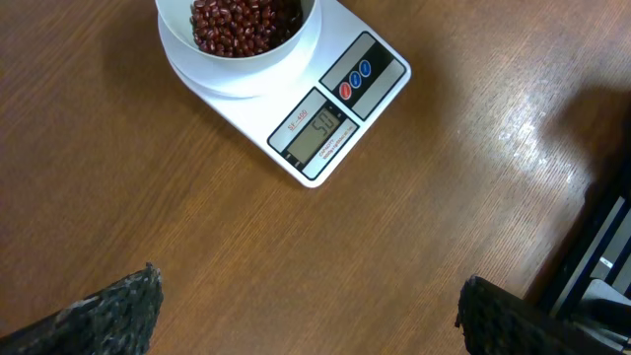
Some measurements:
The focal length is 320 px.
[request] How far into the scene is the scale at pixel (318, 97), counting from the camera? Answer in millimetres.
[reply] 291 millimeters
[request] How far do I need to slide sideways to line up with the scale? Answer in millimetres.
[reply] Right: 3 millimeters
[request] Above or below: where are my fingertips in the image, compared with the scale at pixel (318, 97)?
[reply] Below
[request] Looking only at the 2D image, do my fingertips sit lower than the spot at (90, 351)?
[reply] No
